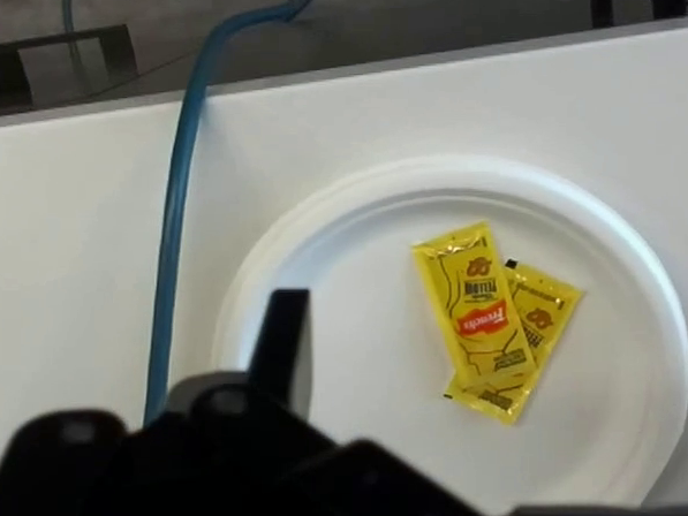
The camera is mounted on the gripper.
[request] What distance separates the spot at (405, 215) from the camera? Answer in a sentence.
[reply] The range from the camera to the spot at (405, 215) is 15.3 in.
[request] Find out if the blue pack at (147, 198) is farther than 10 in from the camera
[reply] I don't see a blue pack.
[request] Distance of the plate at (371, 329) from the lens? Answer in a sentence.
[reply] From where the picture was taken, the plate at (371, 329) is about 16.5 in away.
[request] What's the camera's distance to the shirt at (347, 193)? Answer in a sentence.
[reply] I'd need a view that shows the shirt, and this one doesn't.
